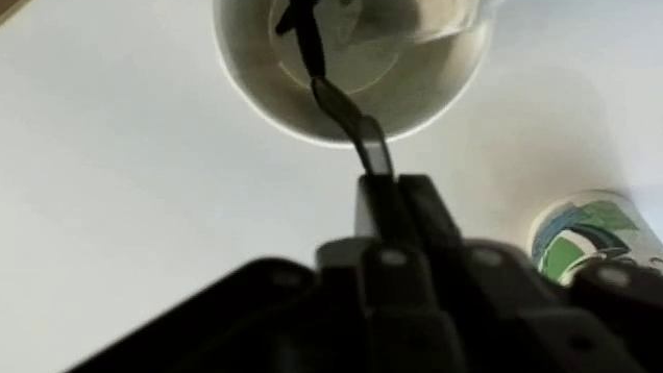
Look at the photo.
Input: What is the Euclidean distance between the surface at 576,80 and the surface at 170,81? Report lengths in inches. Round it. Just the number.
Output: 8
Input: What distance separates the surface at 578,71 from the camera? Report lengths in inches. Round it. Just the number.
Output: 15
Input: Please tell me the depth of the surface at 170,81 as seen from the camera. Report lengths in inches. Round it. Just the number.
Output: 15
Input: The surface at 275,232 — depth? Report lengths in inches. Round it. Just the number.
Output: 17
